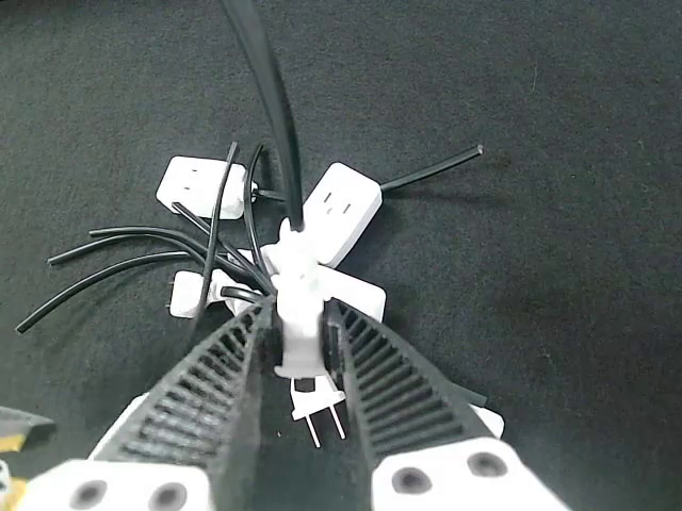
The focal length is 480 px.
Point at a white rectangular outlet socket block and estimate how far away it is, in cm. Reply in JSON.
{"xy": [344, 201], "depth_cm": 23.9}
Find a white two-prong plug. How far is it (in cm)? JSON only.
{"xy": [325, 396], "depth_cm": 21.1}
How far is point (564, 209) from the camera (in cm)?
23.3
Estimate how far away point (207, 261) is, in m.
0.252
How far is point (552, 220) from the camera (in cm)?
23.2
